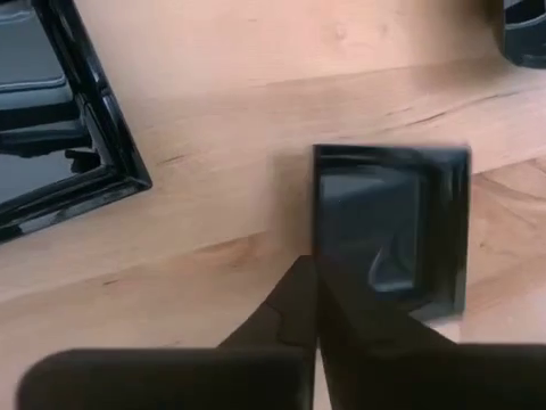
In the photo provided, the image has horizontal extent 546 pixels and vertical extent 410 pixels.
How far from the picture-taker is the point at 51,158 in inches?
3.60

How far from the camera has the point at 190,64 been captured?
0.362ft

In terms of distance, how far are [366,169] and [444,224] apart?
0.122ft

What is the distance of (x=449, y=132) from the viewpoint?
0.476 ft

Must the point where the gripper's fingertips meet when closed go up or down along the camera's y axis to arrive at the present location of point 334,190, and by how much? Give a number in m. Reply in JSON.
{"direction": "up", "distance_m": 0.024}

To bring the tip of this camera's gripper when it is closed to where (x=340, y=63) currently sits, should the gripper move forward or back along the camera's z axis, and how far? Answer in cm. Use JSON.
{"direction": "forward", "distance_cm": 1.8}

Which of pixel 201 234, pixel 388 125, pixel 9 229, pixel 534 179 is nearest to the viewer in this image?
pixel 9 229

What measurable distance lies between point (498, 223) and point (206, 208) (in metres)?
0.127

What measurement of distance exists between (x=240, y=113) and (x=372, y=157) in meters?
0.045

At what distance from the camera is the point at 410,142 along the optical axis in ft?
0.456

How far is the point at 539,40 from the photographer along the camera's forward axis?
5.14 inches

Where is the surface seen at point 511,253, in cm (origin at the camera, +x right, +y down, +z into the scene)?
(10.7, 2.2, 16.2)

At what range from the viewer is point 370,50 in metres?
0.131

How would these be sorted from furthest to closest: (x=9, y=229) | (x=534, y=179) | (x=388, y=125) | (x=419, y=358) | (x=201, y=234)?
(x=534, y=179) > (x=388, y=125) > (x=201, y=234) > (x=9, y=229) > (x=419, y=358)

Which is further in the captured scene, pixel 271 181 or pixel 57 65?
pixel 271 181

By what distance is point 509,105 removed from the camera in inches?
6.11

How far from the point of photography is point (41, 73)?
0.090 metres

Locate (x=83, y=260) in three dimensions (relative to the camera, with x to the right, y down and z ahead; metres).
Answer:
(-0.053, 0.015, 0.104)

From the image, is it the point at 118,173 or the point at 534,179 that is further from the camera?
the point at 534,179

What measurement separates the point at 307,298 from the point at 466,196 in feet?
0.290

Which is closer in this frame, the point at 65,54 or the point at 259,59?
the point at 65,54

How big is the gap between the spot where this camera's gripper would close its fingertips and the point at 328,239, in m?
0.015

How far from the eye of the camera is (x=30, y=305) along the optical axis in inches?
3.95

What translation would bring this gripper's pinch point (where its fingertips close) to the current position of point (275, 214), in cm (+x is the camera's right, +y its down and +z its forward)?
(-1.2, -1.6, 1.4)

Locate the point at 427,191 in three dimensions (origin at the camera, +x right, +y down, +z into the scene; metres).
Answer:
(0.053, -0.005, 0.126)

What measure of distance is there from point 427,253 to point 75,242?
0.113 metres
